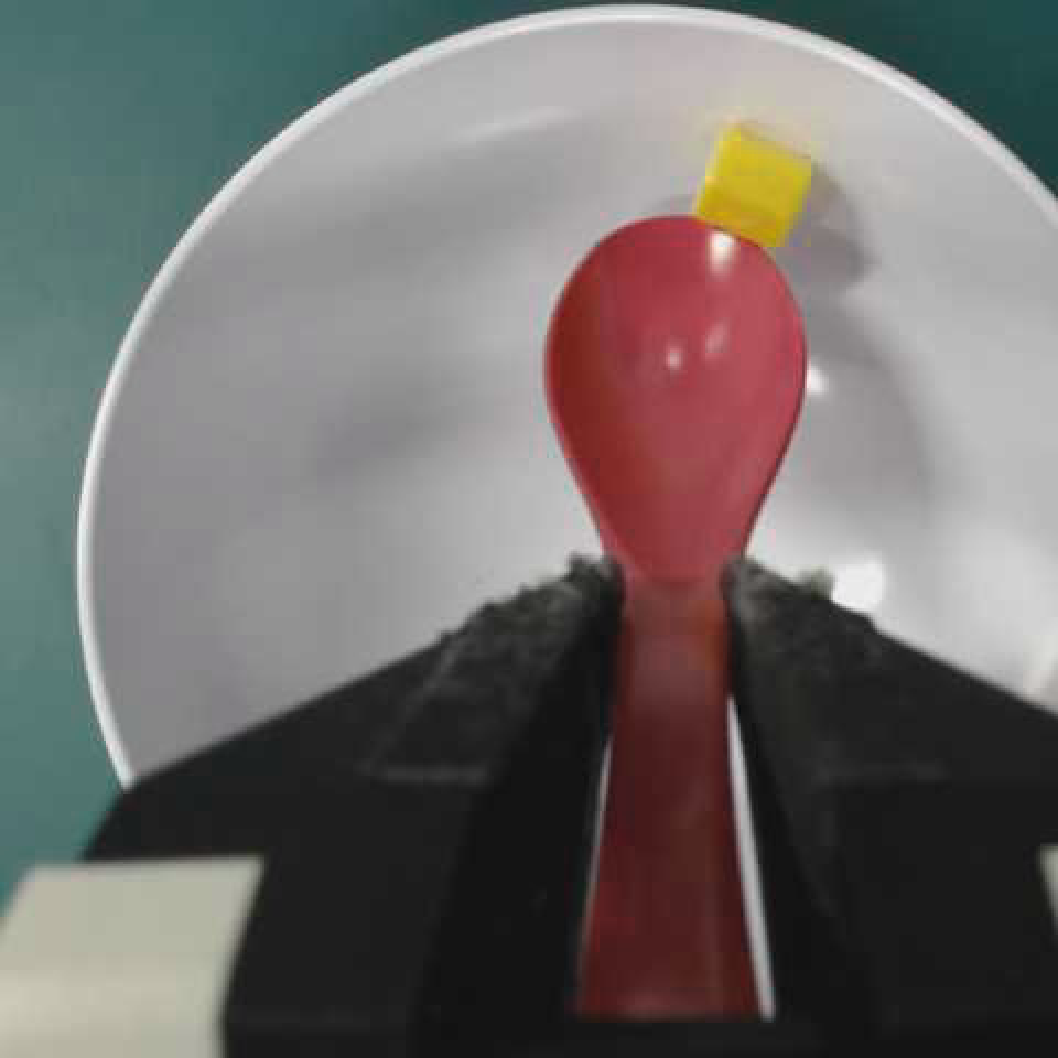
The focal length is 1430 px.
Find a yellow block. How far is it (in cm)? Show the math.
Pixel: (750, 181)
Endpoints: (705, 166), (804, 204)
Apparent size = √((804 - 705)² + (204 - 166)²) = 106 px
Physical size ≈ 1.7 cm
Distance = focal length × physical size / apparent size = 1430 × 1.7 / 106 = 22.9 cm
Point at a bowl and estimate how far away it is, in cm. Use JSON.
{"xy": [307, 419], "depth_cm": 24.3}
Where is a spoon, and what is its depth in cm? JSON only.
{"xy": [675, 433], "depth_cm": 17.9}
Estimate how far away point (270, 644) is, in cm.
23.6
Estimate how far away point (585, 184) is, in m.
0.24
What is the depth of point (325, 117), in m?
0.21
